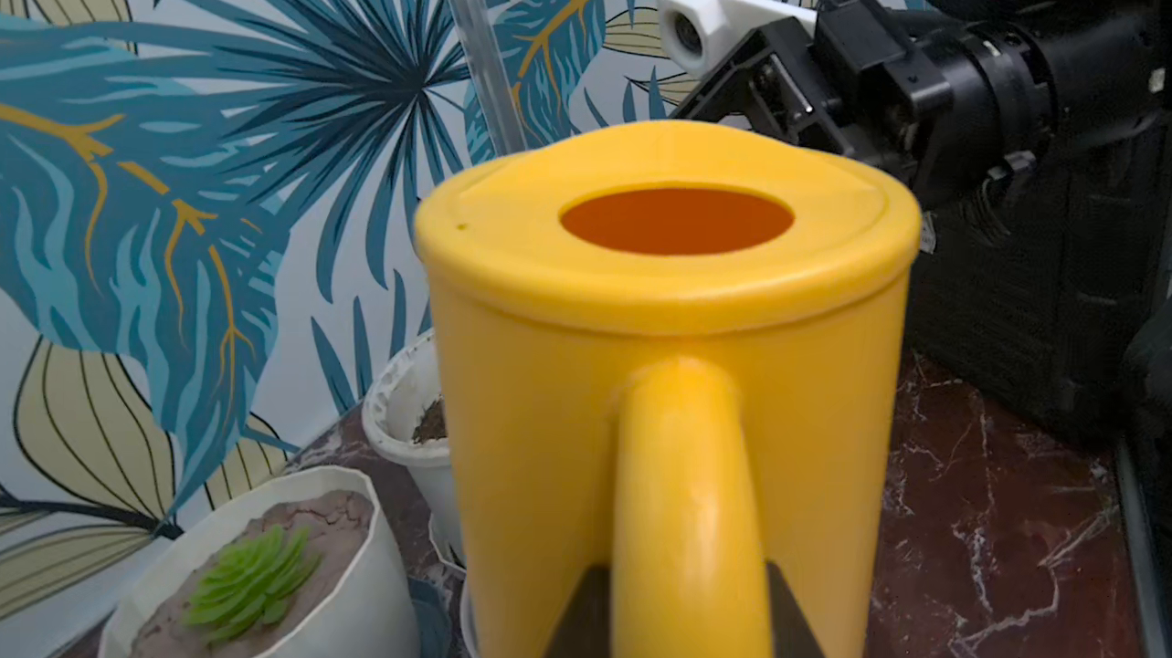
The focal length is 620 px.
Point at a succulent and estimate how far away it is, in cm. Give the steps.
Pixel: (243, 596)
Endpoints: (217, 558), (288, 608)
Size in pixels = sqrt((288 - 217)^2 + (608 - 558)^2) = 87 px
True size: about 4.5 cm
Depth = focal length * true size / size in pixels = 620 * 4.5 / 87 = 32.1 cm
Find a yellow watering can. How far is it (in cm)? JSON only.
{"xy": [670, 280], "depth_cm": 8.1}
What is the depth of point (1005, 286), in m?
0.460
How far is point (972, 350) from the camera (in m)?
0.509
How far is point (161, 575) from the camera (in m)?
0.356
